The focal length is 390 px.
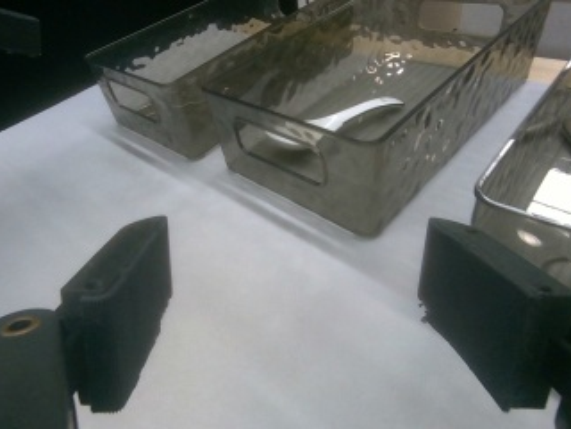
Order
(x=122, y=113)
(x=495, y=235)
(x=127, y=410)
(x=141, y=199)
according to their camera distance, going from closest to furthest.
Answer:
(x=495, y=235) < (x=127, y=410) < (x=141, y=199) < (x=122, y=113)

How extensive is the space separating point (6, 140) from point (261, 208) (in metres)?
0.35

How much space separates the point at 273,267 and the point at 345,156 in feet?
0.28

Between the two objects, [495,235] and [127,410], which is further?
[127,410]

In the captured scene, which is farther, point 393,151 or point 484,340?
point 393,151

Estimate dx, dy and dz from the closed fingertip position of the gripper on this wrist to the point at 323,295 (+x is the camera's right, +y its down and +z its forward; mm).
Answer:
(21, 40, 119)

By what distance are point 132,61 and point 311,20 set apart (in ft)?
0.65

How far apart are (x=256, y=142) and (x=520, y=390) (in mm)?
264

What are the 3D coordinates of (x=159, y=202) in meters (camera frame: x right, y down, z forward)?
(-0.104, -0.010, 0.315)

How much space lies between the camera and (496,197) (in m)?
0.21

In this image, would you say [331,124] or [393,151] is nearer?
[393,151]

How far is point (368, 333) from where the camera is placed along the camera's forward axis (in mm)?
211

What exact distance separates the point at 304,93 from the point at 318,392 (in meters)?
0.28

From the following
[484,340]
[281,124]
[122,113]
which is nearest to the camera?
[484,340]

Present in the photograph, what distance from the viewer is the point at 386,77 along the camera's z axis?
414 mm

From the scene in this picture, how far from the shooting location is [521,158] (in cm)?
22.5

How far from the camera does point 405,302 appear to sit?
0.22m

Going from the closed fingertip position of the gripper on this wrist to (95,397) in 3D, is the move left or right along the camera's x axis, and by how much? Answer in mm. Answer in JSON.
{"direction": "left", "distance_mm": 36}

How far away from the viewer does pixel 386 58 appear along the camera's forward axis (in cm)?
44.5

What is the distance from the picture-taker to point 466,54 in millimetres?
397

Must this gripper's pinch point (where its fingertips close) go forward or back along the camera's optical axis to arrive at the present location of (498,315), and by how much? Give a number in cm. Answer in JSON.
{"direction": "back", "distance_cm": 4.3}

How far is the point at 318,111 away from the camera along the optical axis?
381mm

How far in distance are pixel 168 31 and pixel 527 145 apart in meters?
0.38

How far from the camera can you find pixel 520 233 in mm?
162

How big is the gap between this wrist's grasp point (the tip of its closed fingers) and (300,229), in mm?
160

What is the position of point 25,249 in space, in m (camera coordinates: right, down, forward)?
(-0.208, 0.028, 0.295)

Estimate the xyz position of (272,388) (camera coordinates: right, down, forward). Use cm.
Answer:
(-0.7, 8.8, 19.6)
